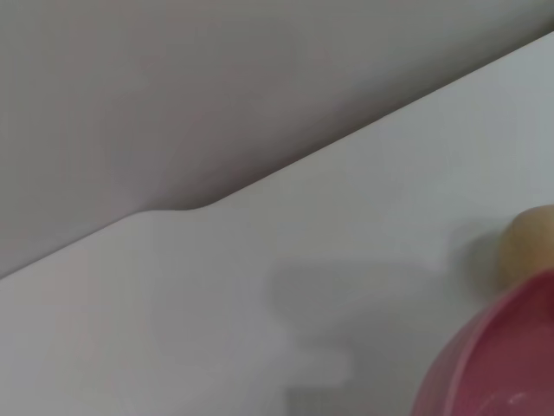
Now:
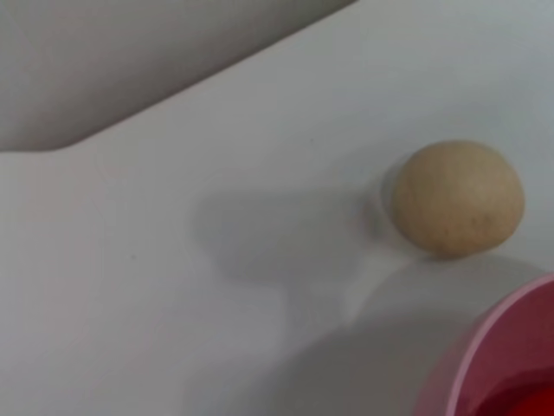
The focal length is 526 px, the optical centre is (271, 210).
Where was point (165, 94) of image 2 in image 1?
[280, 168]
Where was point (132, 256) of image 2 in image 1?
[259, 306]
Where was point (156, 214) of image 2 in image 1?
[278, 270]
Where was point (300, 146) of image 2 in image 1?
[404, 213]
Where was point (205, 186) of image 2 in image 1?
[320, 247]
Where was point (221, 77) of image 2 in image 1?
[331, 154]
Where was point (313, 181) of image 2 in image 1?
[417, 244]
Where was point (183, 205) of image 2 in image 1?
[301, 263]
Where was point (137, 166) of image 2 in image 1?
[261, 229]
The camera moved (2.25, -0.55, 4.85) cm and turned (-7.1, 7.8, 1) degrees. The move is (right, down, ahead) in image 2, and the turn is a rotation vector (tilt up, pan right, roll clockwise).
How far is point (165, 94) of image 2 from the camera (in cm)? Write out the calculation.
Same point in image 1: (280, 168)
Lens distortion: small
Without the rotation = (280, 168) rotated by (7.1, -7.8, -1) degrees = (206, 101)
Shift in x = 206 - 165 = 41 px
Pixels from centre = 206 - 271 = -65 px
Depth = (focal length · move right - pixels from centre · move ahead) / shift = (526 · 2.25 - (-65) · 4.85) / 41 = (1183.5 - (-315.25)) / 41 = 1498.75 / 41 = 36.6 cm
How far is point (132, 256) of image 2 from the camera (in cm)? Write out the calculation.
Same point in image 1: (259, 306)
Lens distortion: small
Without the rotation = (259, 306) rotated by (7.1, -7.8, -1) degrees = (188, 241)
Shift in x = 188 - 132 = 56 px
Pixels from centre = 188 - 271 = -83 px
Depth = (focal length · move right - pixels from centre · move ahead) / shift = (526 · 2.25 - (-83) · 4.85) / 56 = (1183.5 - (-402.55)) / 56 = 1586.05 / 56 = 28.3 cm
